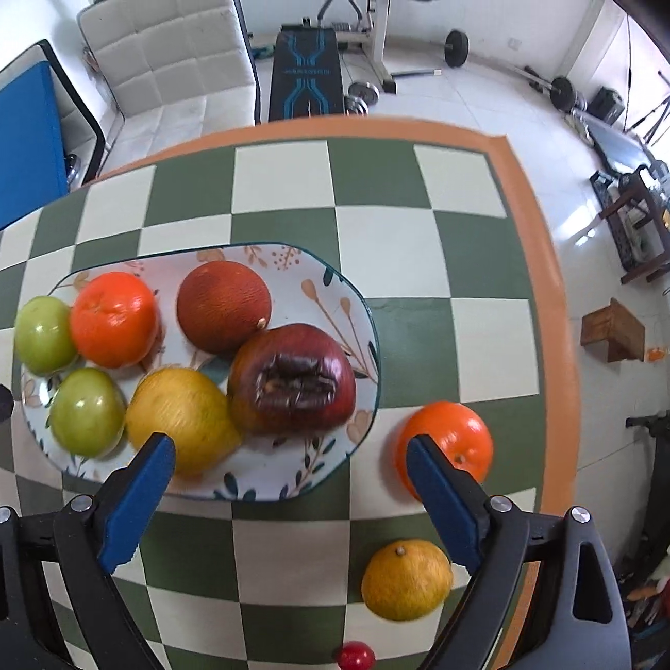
**If a push sent the rotten dark-red apple sliding away from the yellow citrus, which direction would it head from the camera's viewpoint, left or right?**
right

**When pixel columns are numbered from the right, which object has the smaller column index, the rotten dark-red apple or the yellow citrus?**
the rotten dark-red apple

